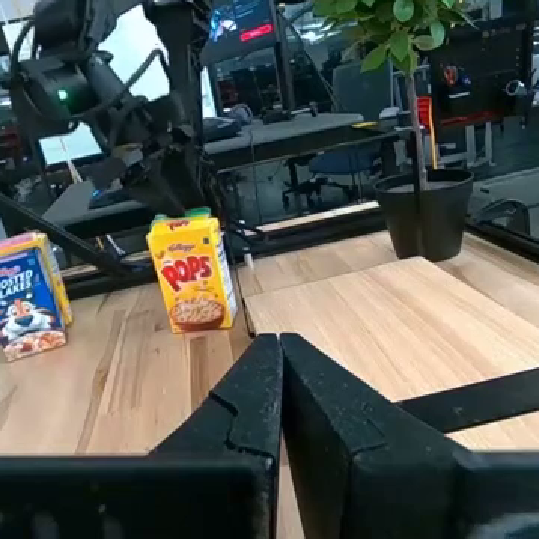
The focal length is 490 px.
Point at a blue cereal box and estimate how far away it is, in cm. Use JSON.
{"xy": [11, 277], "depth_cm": 56.7}
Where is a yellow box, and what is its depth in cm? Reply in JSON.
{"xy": [185, 244], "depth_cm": 52.7}
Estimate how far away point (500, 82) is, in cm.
248.9
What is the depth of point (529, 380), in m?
0.33
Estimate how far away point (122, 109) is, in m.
0.54
